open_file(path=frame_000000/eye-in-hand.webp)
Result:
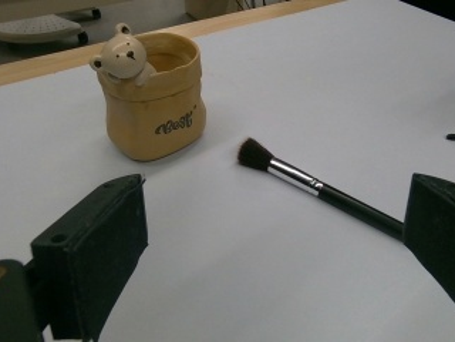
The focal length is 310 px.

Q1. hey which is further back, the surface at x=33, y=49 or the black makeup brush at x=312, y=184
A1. surface at x=33, y=49

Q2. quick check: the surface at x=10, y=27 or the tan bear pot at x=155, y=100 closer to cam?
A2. tan bear pot at x=155, y=100

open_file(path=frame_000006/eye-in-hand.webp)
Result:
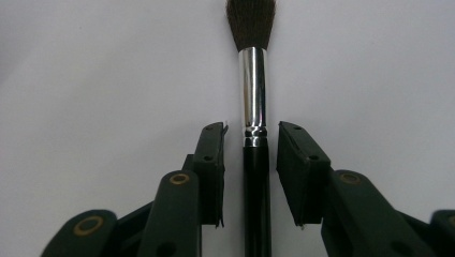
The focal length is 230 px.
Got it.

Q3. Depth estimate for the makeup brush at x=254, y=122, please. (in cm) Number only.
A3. 9.1

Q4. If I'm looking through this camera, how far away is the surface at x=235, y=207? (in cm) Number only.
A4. 10.9

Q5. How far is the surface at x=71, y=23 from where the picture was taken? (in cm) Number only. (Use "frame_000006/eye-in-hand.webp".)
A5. 12.4

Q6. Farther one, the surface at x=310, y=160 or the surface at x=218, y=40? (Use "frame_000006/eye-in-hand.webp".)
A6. surface at x=218, y=40

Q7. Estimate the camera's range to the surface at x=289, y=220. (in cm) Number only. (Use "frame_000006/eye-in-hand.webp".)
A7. 10.7

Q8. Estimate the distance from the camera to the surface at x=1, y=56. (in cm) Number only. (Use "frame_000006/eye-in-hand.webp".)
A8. 12.3

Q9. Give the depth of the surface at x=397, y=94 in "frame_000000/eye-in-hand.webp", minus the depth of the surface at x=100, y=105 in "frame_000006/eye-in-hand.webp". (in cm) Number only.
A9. 22.5

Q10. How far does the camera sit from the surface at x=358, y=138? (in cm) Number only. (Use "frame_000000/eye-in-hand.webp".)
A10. 28.8

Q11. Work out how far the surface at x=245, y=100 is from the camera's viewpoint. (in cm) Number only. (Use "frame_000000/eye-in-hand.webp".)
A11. 32.8

